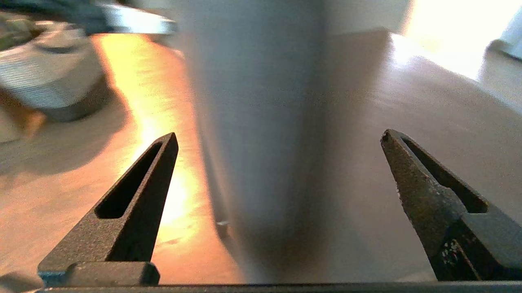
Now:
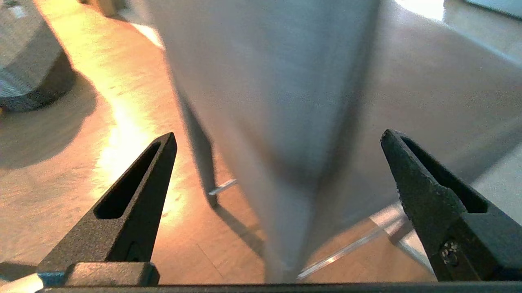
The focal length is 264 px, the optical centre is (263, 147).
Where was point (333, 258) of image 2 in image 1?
out of view
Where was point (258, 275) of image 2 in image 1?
out of view
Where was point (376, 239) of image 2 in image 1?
out of view
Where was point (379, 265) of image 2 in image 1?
out of view
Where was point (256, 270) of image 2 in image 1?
out of view
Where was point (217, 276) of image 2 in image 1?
out of view
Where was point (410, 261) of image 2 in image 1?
out of view
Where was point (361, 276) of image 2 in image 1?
out of view
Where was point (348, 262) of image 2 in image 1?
out of view
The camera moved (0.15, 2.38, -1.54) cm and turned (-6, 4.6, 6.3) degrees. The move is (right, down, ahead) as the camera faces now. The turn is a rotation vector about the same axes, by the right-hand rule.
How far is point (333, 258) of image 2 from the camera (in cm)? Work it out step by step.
In image 1: out of view, so can't triangulate
Depth by eye ≈ 73.1 cm
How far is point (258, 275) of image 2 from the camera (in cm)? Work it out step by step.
In image 1: out of view, so can't triangulate
Depth by eye ≈ 70.1 cm
